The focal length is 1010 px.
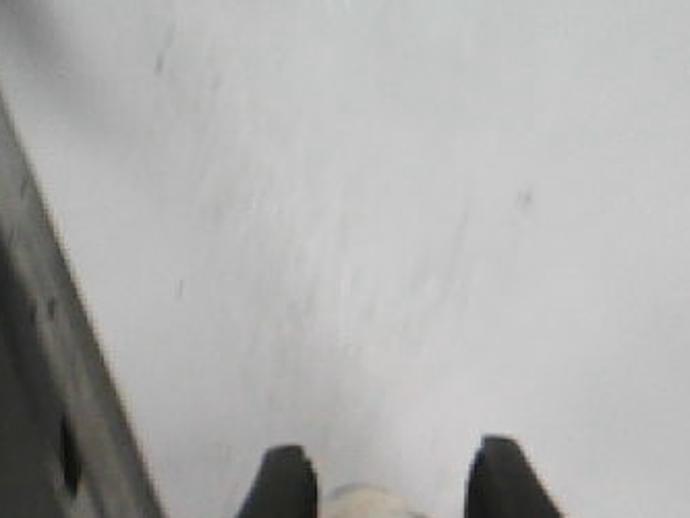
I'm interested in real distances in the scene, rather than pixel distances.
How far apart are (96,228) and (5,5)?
4.28 inches

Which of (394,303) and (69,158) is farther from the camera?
(69,158)

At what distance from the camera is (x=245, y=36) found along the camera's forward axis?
34.6 centimetres

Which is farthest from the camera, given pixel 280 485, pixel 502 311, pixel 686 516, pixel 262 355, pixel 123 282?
pixel 123 282

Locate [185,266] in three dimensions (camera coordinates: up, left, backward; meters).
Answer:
(-0.002, 0.054, -0.343)

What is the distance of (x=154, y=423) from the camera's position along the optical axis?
13.26 inches

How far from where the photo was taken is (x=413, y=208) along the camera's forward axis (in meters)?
0.305

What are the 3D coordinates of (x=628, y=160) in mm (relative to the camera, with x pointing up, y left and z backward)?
(27, -77, -274)

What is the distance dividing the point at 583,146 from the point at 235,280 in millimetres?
121

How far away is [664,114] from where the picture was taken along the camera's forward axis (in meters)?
0.270

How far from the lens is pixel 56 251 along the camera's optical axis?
0.365 m

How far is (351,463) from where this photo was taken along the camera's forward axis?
30.5 cm

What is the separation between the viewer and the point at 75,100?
0.378 metres

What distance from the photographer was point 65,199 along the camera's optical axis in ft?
1.214

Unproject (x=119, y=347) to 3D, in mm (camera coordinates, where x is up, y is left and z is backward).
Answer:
(-30, 77, -348)

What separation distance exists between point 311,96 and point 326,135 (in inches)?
0.59

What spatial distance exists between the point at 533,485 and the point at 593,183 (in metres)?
0.191

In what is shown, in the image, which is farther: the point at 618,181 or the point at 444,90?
the point at 444,90

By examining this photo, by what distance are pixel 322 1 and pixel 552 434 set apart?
158 mm

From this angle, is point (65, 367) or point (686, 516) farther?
point (65, 367)

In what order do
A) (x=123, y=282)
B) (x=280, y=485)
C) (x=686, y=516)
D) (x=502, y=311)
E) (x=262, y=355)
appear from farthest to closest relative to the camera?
(x=123, y=282) > (x=262, y=355) > (x=502, y=311) > (x=686, y=516) > (x=280, y=485)

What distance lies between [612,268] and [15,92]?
0.786 feet

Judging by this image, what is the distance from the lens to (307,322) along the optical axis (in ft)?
1.044
